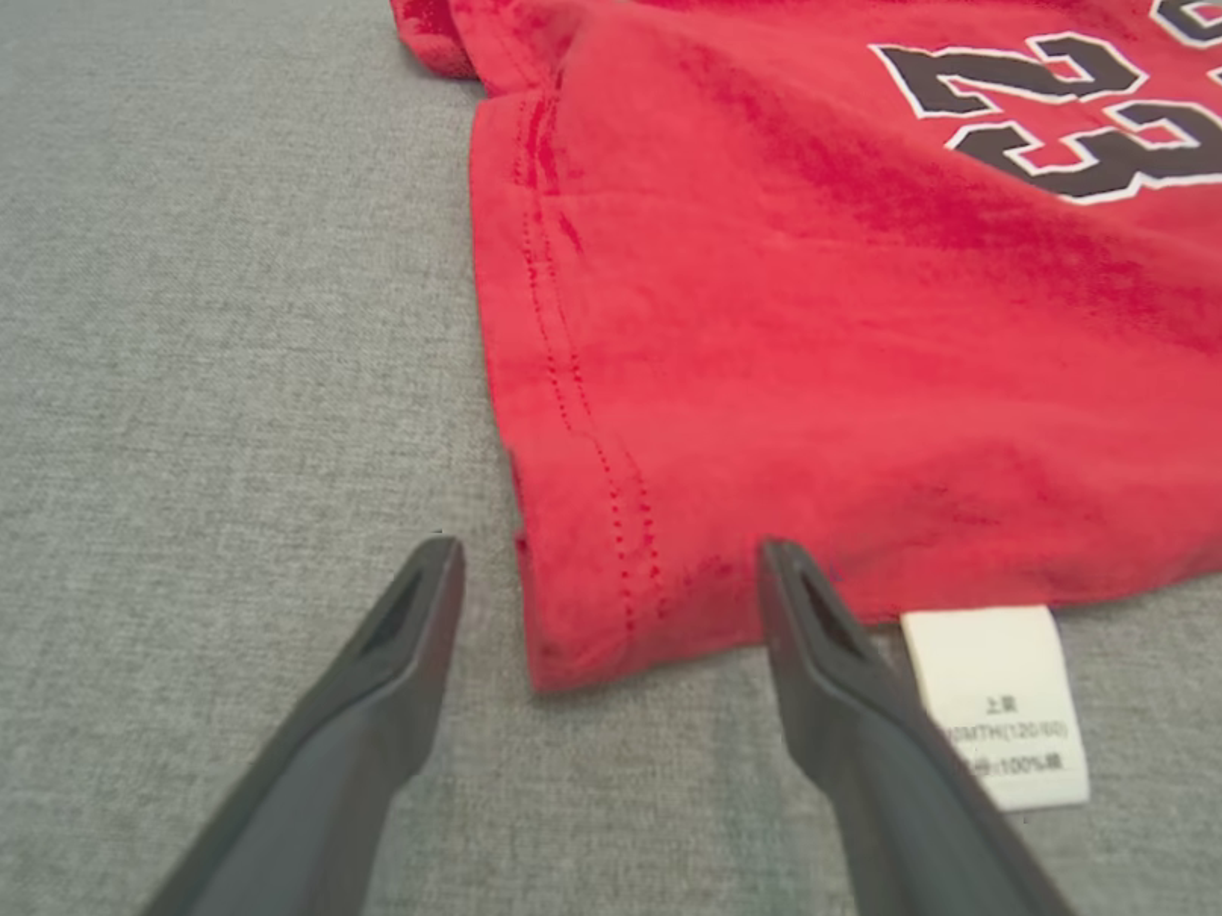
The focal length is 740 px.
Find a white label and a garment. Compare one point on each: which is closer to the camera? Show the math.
White label: pixel (988, 653), depth: about 12.3 cm
Garment: pixel (1028, 300), depth: about 17.4 cm
Depths: 12.3 < 17.4
Closer to the camera: white label
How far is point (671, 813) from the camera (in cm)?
10.9
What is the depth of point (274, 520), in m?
0.13
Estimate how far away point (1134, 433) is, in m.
0.15
